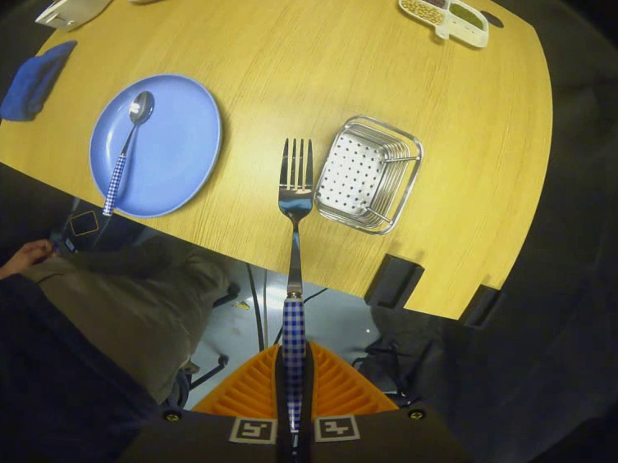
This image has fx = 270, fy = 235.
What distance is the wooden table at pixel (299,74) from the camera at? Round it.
about 11 in

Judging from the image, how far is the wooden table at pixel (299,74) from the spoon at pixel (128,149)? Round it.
about 10 in

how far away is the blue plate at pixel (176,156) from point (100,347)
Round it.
about 11 in

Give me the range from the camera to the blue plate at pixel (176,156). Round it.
about 12 in

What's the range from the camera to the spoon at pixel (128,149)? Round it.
about 12 in

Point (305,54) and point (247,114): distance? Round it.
about 5 in

